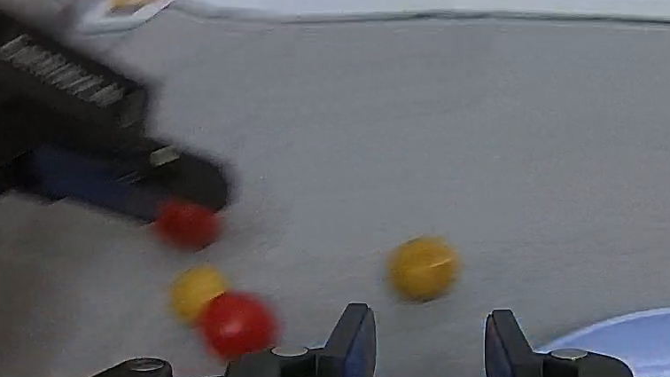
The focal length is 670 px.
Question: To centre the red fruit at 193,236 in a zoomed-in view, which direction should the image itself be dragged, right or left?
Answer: Right.

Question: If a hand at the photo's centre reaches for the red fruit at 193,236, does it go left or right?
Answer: Left.

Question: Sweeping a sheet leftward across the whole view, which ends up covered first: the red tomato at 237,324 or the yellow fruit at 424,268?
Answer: The yellow fruit.

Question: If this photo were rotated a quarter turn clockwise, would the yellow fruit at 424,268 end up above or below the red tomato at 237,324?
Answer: Below.

